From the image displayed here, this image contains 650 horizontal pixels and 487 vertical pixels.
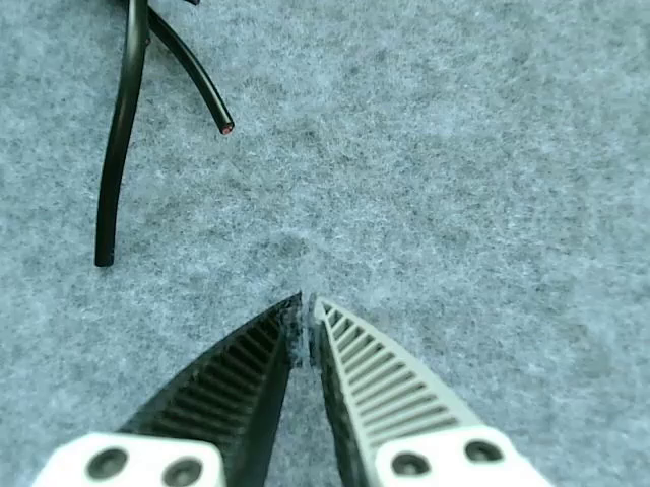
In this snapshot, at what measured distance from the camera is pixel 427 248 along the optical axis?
5.33 inches

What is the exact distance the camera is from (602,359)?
5.15 inches

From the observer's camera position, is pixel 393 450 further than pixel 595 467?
No

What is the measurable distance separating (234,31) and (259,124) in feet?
0.10

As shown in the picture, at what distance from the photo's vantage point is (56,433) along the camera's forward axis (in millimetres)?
135

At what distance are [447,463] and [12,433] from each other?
0.13 meters

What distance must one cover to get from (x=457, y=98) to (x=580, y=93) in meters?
0.04

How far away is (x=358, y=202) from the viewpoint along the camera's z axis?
137mm

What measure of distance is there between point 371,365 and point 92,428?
3.53 inches

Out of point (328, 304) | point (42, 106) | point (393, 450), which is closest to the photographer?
point (393, 450)

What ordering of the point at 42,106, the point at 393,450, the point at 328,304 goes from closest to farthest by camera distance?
1. the point at 393,450
2. the point at 328,304
3. the point at 42,106

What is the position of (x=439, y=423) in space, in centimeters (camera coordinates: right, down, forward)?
(2.0, 3.2, 8.2)

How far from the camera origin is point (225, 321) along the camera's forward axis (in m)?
0.14

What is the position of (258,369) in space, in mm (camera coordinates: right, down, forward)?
(-15, 28, 102)

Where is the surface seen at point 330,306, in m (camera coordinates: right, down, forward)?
(0.002, 0.017, 0.123)

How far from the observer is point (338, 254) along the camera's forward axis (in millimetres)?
136

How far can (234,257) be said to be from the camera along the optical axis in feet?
0.45

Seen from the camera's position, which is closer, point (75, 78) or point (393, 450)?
point (393, 450)

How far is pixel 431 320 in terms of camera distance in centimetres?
13.4

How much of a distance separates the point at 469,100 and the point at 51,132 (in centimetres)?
12.8

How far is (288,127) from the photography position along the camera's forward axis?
0.14 m

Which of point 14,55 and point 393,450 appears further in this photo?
point 14,55

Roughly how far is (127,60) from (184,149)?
29 mm
